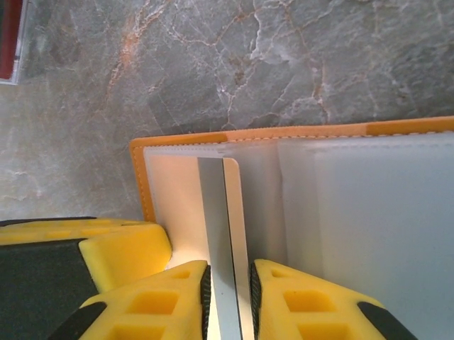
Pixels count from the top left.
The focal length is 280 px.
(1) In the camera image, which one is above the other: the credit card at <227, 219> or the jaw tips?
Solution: the credit card at <227, 219>
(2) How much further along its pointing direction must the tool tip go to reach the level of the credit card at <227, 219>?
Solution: 0.6 cm
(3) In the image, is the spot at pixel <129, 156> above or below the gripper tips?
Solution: above
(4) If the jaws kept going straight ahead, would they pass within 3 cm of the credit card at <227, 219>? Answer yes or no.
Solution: yes
